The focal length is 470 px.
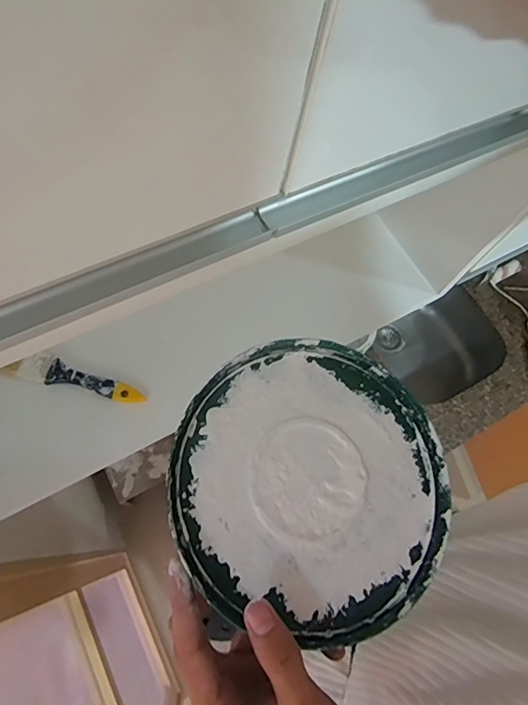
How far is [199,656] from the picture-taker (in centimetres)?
25.4

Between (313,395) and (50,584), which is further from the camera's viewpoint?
(50,584)

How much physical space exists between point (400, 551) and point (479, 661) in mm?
103

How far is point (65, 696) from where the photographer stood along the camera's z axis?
4.295 ft

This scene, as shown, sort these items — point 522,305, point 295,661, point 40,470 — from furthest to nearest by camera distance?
1. point 522,305
2. point 40,470
3. point 295,661

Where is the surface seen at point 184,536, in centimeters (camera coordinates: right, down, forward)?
(-4.5, 10.3, 27.3)

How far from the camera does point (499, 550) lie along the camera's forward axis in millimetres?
372

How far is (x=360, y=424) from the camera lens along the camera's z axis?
0.32 metres

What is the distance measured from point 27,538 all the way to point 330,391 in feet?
2.78

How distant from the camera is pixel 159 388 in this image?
1.829 ft

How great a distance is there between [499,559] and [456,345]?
1232mm

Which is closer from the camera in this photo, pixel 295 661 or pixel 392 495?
pixel 295 661

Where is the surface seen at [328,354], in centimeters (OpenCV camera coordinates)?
(4.5, 0.1, 32.4)

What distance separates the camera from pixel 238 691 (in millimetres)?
267

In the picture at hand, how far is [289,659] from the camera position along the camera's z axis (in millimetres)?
248

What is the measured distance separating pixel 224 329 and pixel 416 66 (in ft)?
1.32

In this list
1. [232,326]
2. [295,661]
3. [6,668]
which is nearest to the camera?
[295,661]

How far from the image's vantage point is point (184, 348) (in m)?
0.57

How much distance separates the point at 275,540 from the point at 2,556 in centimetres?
76.2

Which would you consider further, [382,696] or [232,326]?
[232,326]

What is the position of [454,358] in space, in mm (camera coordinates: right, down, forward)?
(595, 16, 1480)

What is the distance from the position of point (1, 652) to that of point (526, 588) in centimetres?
130.4

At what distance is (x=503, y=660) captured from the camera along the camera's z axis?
0.31 meters
